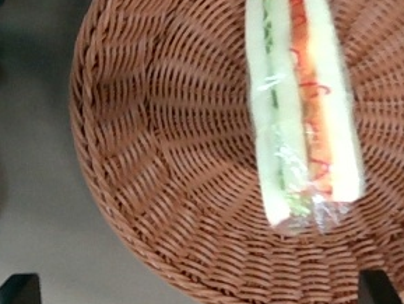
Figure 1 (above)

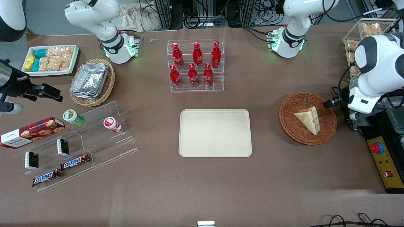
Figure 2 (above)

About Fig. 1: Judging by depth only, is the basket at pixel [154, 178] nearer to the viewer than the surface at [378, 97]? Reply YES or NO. NO
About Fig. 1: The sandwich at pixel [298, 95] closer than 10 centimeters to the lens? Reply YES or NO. NO
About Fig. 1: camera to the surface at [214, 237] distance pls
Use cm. 40.7 centimeters
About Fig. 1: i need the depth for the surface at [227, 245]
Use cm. 40.6 centimeters
